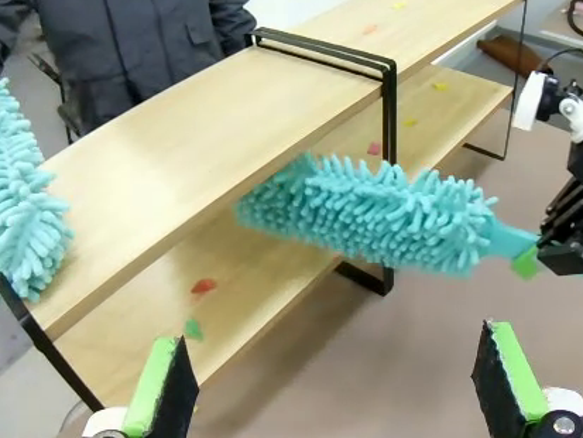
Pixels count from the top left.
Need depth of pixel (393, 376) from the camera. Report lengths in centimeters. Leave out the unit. 63.0
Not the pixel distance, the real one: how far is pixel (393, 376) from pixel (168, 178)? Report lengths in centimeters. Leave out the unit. 39.3
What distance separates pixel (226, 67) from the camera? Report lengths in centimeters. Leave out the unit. 56.6
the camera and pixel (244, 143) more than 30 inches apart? no
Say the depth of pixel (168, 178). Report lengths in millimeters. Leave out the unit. 419
